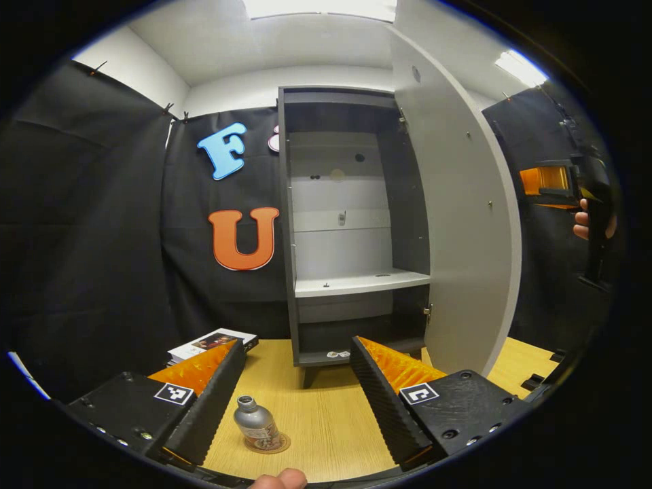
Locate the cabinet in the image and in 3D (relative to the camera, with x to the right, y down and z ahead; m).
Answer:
(346, 224), at (0.067, -0.075, 0.714)

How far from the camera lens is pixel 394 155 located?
617 mm

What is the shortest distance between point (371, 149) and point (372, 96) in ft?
0.914

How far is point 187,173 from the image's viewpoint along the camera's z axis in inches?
31.91

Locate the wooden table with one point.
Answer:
[332,421]

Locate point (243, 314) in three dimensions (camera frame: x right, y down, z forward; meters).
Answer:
(-0.335, 0.329, 0.808)

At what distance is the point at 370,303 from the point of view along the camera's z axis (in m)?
0.717

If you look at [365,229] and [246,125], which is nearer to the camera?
[365,229]

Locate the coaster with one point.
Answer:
[284,444]

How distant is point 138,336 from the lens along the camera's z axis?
1.763 feet

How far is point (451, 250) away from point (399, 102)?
47.9cm

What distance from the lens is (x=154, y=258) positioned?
690 mm

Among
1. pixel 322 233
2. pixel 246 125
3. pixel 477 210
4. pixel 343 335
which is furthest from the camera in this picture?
pixel 246 125

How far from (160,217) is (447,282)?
1.062 m

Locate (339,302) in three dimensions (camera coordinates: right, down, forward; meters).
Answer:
(0.049, 0.220, 0.704)

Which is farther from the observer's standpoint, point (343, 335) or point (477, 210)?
point (343, 335)

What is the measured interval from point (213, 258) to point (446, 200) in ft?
2.758

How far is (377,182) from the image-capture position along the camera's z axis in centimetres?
74.0

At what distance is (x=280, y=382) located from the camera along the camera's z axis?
49.3 cm

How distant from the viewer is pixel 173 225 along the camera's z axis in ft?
2.500
